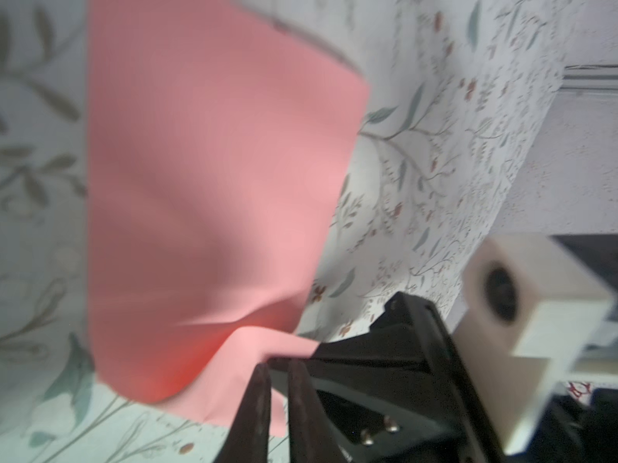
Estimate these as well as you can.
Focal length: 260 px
Camera distance of point (207, 284)?
A. 5.0cm
B. 17.1cm
C. 31.7cm
D. 9.2cm
D
Which is the more distant of point (520, 388) and point (378, 330)?
A. point (378, 330)
B. point (520, 388)
A
Determine whether point (471, 315) is positioned farther from the camera than point (481, 264).
A. Yes
B. No
A
